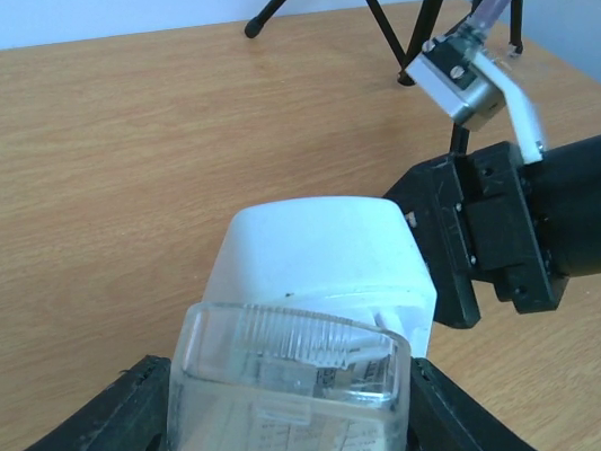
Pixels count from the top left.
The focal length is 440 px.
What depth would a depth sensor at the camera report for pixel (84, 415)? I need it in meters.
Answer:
0.066 m.
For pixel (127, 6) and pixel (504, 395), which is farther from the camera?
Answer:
I think pixel (127, 6).
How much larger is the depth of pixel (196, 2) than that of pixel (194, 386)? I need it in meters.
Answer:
0.462 m farther.
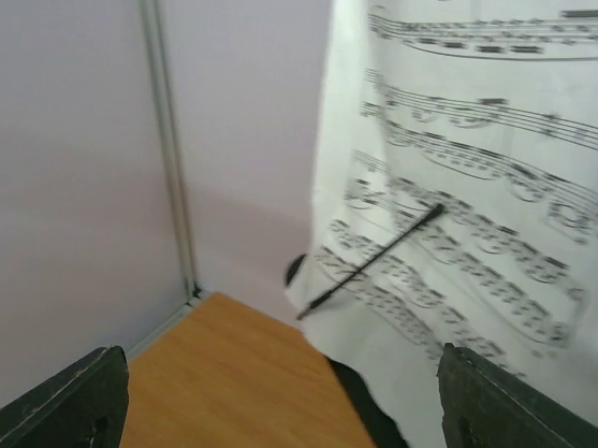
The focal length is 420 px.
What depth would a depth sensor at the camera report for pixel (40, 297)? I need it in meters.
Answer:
0.664 m.
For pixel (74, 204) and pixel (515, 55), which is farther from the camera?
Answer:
I think pixel (74, 204).
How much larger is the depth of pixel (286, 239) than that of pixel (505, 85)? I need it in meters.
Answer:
0.618 m farther.
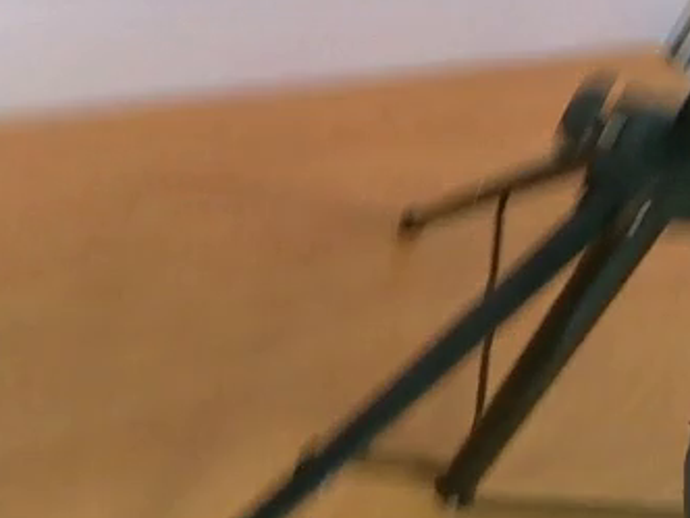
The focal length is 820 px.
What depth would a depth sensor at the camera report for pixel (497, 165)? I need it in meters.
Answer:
0.676 m.
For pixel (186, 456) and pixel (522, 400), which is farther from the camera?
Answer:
I think pixel (186, 456).
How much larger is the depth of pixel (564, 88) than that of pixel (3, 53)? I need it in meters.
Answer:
0.236 m farther.
